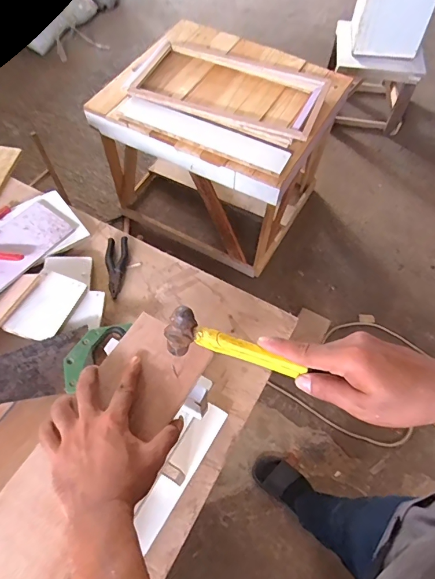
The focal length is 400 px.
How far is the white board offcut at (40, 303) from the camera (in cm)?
76.5
